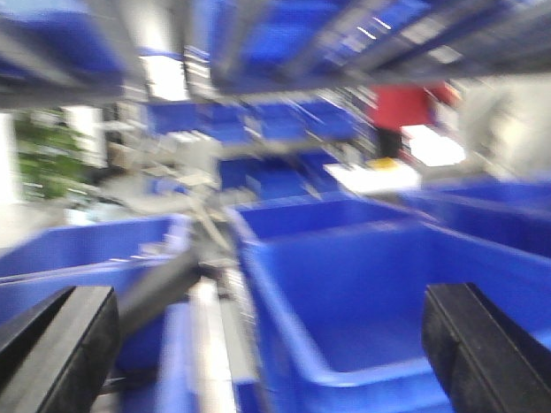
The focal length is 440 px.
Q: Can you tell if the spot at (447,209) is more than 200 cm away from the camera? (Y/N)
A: N
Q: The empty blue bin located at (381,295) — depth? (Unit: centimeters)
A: 78.3 cm or so.
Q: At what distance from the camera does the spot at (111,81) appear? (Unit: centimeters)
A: Around 91.8 cm.
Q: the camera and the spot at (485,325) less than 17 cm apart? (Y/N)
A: Y
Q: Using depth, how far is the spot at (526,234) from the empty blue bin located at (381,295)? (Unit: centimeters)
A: Roughly 35.1 cm.
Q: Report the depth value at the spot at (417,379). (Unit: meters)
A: The camera is 0.358 m from the spot at (417,379).
